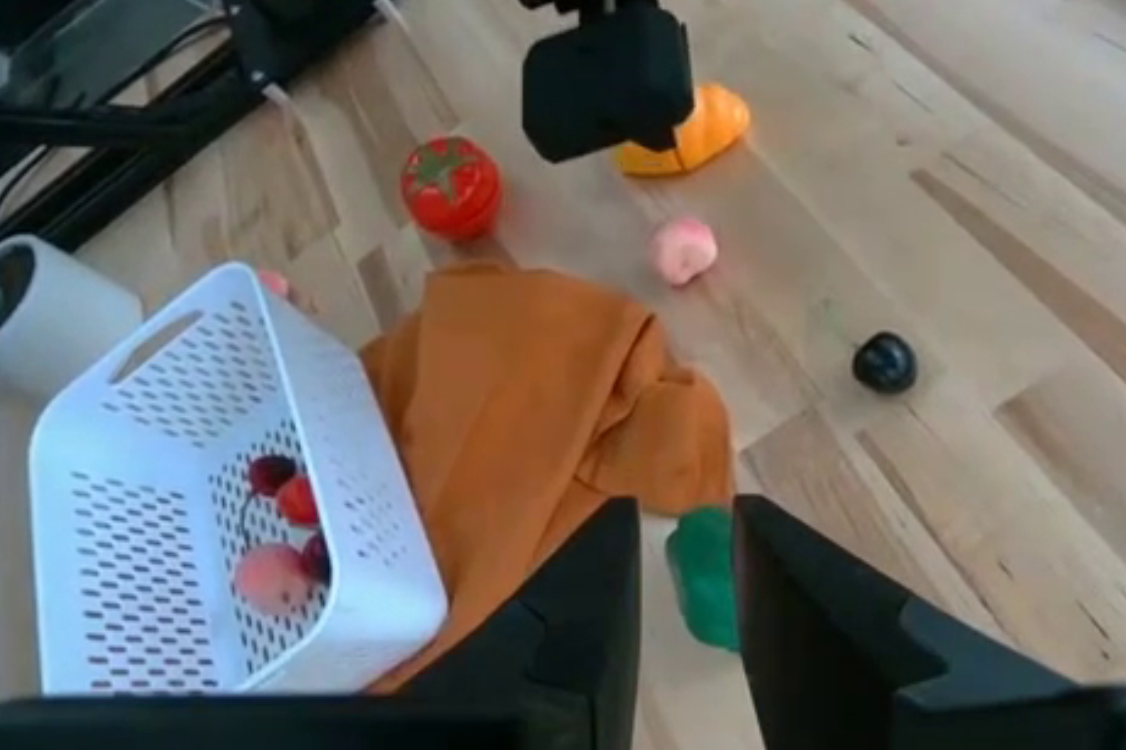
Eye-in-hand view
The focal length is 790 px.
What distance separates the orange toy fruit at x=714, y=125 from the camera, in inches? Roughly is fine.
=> ~16 in.
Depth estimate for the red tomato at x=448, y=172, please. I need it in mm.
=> ~421 mm.
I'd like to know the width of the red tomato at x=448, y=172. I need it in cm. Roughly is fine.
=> ~5 cm.
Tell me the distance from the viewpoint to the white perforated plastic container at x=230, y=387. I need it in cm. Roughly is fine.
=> ~42 cm.
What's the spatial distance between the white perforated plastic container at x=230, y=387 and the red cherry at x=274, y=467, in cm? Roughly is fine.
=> ~5 cm.
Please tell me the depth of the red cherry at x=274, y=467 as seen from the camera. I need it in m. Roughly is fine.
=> ~0.41 m.
